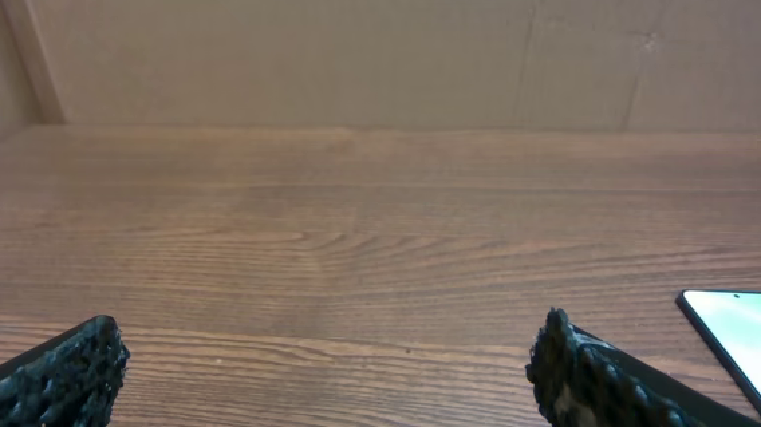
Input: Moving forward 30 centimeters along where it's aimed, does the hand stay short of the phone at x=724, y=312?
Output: no
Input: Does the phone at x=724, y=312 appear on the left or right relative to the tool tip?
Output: right
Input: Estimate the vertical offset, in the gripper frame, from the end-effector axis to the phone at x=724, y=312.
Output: 14.0 centimeters down
